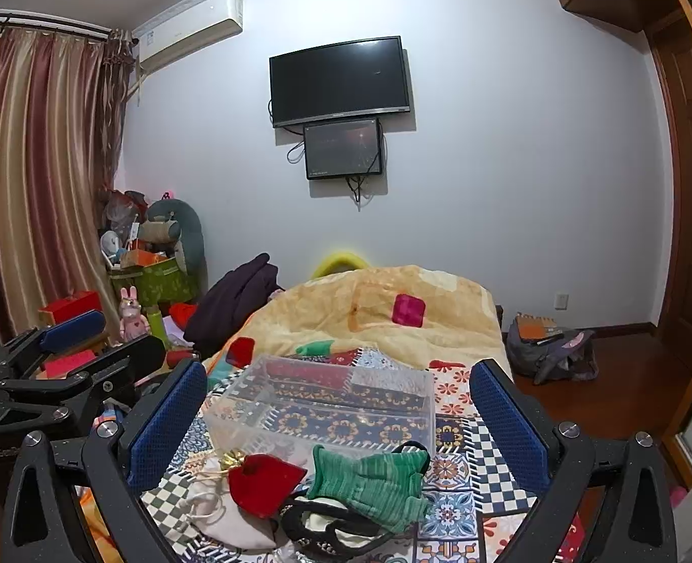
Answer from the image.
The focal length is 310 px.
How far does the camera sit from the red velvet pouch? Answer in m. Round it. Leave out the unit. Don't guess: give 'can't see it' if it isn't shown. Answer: 0.25
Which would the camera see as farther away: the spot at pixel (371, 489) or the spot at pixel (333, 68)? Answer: spot at pixel (333, 68)
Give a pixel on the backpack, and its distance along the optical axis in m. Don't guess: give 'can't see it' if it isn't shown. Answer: (548, 350), 1.20 meters
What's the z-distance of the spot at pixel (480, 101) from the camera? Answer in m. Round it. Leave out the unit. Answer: 1.31
